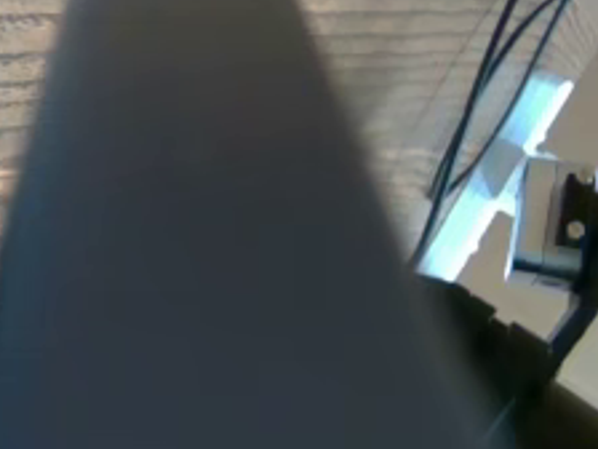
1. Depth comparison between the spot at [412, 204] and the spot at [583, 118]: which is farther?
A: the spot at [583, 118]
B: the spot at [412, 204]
A: the spot at [583, 118]
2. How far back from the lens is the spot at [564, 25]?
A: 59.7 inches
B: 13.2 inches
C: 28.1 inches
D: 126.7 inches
C: 28.1 inches
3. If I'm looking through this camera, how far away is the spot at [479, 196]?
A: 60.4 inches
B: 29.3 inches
B: 29.3 inches
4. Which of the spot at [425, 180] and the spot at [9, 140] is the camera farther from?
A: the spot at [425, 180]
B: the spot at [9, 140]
A: the spot at [425, 180]
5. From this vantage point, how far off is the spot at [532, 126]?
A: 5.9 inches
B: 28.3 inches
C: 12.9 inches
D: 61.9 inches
B: 28.3 inches
